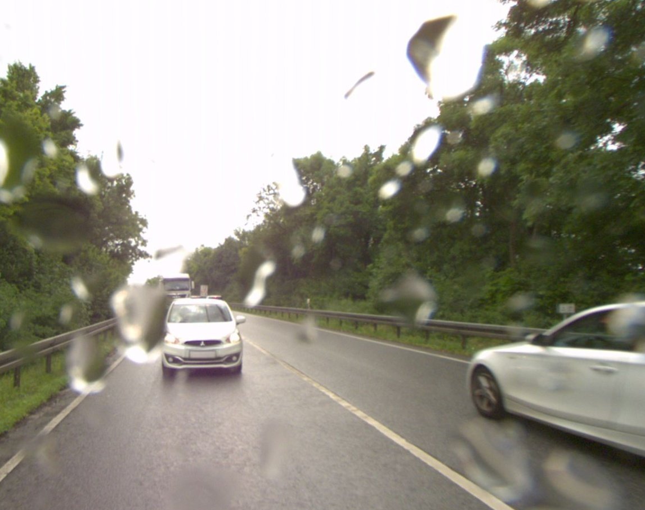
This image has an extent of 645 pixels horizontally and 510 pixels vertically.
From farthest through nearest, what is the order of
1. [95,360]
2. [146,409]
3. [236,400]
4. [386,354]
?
[386,354], [95,360], [236,400], [146,409]

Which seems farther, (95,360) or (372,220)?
(372,220)

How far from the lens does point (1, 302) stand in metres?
9.87

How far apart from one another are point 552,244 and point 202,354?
1435 cm

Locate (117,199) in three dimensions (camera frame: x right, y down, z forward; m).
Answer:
(-15.73, -4.39, 37.23)

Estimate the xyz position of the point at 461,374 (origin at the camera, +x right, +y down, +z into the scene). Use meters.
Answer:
(2.55, 2.38, 10.92)

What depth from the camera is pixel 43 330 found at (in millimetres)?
13232

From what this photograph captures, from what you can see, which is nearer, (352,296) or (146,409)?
(146,409)

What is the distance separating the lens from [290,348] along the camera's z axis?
50.7 feet

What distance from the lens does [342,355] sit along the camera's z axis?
14.0m

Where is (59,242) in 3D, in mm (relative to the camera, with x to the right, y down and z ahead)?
(-12817, -756, 22906)

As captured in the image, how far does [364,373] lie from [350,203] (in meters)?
21.8

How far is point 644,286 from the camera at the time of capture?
585 inches

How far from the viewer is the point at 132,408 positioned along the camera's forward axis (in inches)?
276

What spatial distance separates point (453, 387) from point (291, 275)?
129 ft

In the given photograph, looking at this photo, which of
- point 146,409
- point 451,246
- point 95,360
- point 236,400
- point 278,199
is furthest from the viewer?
point 278,199

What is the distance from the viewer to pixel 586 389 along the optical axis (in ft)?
16.9

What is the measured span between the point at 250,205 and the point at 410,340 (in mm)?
27488

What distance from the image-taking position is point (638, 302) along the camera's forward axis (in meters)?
12.0

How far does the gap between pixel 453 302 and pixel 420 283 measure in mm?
4401

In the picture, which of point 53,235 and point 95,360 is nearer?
point 95,360

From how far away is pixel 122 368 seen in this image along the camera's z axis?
36.1 feet

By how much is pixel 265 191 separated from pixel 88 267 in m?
26.6
